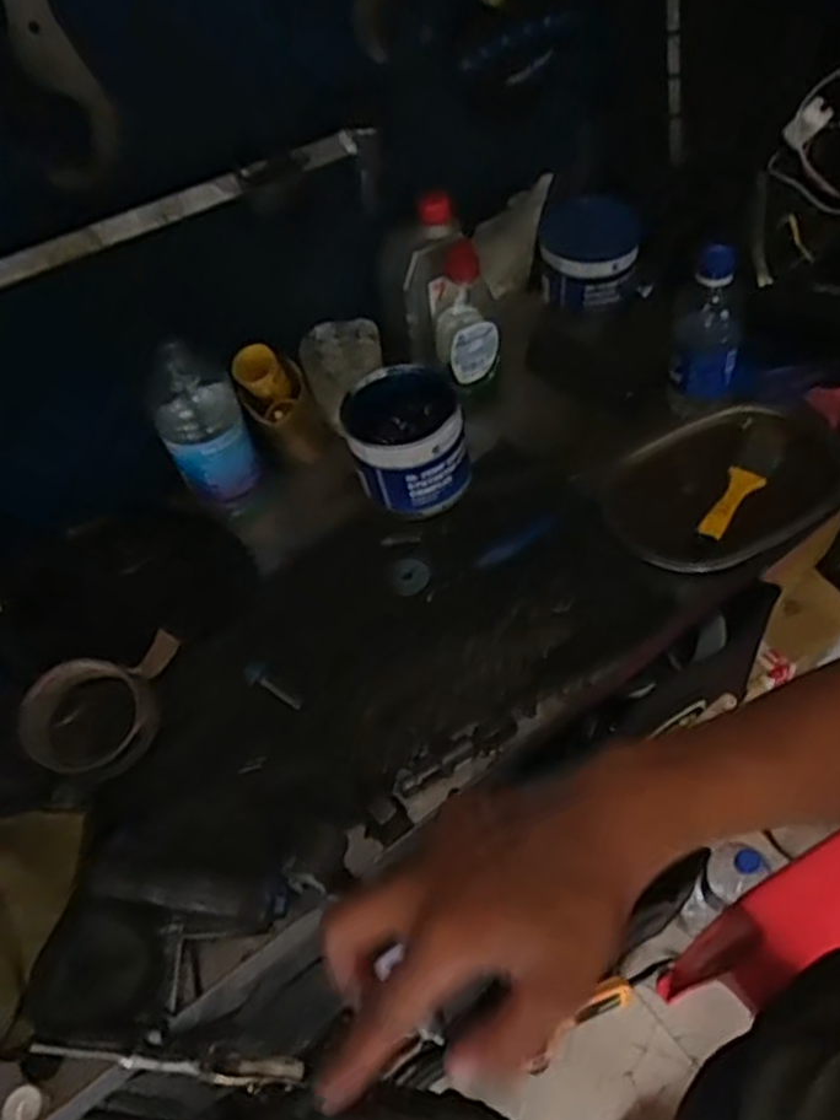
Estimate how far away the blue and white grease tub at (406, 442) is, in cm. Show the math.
Endpoints: (407, 365), (406, 518)
True size ≈ 13.7 cm
Size in pixels = √((407 − 406)² + (518 − 365)²) = 153 px
Focal length ≈ 860 px
Depth = focal length × true size ÷ size in pixels = 860 × 13.7 ÷ 153 = 77.0 cm
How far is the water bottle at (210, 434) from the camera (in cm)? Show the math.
Endpoints: (166, 341), (231, 506)
True size ≈ 15.2 cm
Size in pixels = √((231 − 166)² + (506 − 341)²) = 177 px
Depth = focal length × true size ÷ size in pixels = 860 × 15.2 ÷ 177 = 73.9 cm
